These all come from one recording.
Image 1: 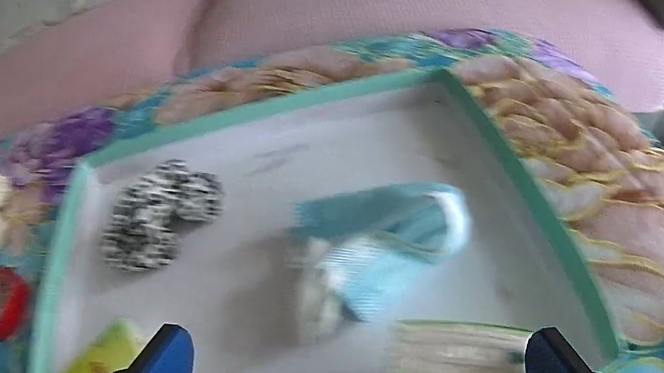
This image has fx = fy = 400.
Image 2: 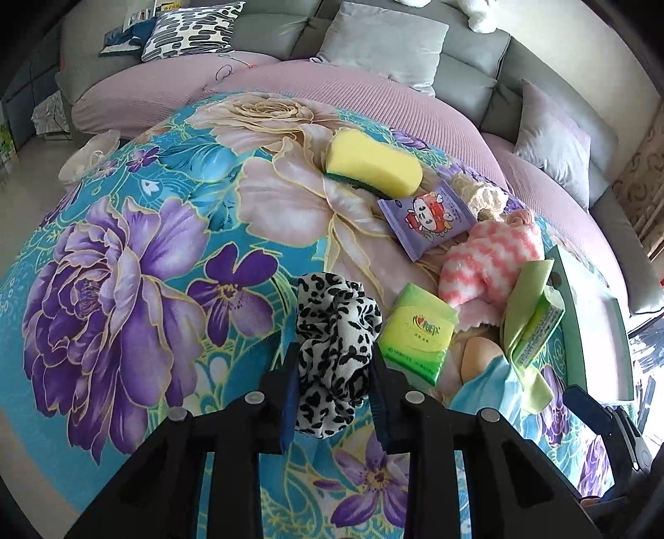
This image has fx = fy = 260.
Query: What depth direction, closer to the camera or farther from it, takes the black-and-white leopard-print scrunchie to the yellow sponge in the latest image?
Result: farther
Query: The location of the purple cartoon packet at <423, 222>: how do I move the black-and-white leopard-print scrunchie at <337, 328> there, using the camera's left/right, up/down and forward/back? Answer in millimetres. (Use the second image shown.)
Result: 80 mm right / 75 mm up / 111 mm forward
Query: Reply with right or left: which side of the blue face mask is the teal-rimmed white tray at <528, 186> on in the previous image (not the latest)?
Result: right
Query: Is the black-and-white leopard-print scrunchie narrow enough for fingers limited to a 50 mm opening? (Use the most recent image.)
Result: yes
